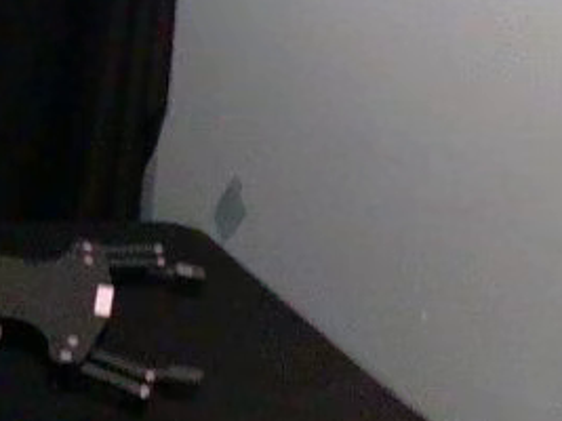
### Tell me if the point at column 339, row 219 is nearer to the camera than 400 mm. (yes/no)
no

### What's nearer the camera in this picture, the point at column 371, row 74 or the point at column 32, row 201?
Comparing how far the point at column 371, row 74 and the point at column 32, row 201 are from the camera, the nearer is the point at column 371, row 74.

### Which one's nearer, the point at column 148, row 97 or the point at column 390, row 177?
Comparing the point at column 148, row 97 with the point at column 390, row 177, the nearer to the camera is the point at column 390, row 177.

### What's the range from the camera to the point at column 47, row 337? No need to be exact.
The point at column 47, row 337 has a depth from the camera of 428 mm.

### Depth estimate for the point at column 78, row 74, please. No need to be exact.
In this image, the depth of the point at column 78, row 74 is roughly 1067 mm.

